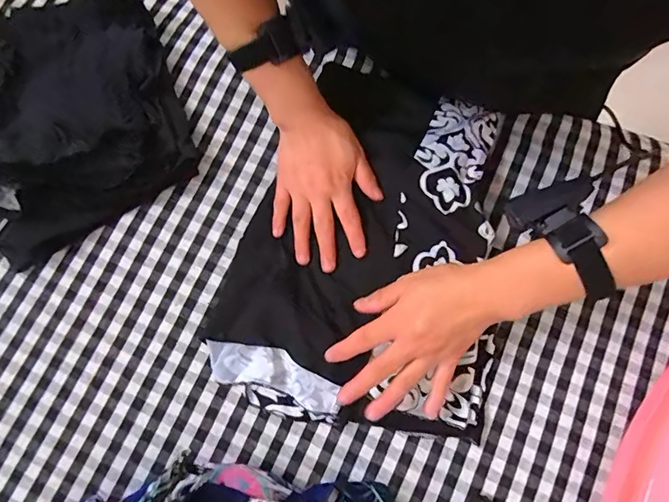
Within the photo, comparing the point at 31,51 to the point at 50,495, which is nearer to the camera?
the point at 50,495

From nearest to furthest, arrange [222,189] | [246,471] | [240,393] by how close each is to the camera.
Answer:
1. [246,471]
2. [240,393]
3. [222,189]

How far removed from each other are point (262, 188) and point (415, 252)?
188 millimetres

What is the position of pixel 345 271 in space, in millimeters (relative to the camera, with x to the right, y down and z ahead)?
(11, 22, 467)

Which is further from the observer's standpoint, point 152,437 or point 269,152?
point 269,152

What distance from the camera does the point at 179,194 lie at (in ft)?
1.675

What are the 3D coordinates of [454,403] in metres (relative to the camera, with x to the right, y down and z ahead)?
(0.118, 0.150, 0.440)

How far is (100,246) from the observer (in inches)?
19.54

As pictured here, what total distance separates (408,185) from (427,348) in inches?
6.85

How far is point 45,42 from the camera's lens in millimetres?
529

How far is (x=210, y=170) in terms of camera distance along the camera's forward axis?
51.4 centimetres

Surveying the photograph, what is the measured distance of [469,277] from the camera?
1.269ft

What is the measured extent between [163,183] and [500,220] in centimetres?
38.0

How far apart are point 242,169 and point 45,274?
9.55 inches

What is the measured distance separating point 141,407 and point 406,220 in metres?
0.333

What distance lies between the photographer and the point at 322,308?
454 millimetres

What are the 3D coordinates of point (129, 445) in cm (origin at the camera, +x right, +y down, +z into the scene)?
(-20.7, 19.6, 45.1)

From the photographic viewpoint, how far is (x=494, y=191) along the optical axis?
49.9cm

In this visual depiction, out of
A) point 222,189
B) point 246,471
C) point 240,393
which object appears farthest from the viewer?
point 222,189

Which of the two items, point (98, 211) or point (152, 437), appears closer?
point (152, 437)

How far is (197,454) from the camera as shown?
44.7 centimetres

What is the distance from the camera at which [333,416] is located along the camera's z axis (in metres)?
0.436

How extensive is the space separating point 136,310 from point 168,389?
0.090 m
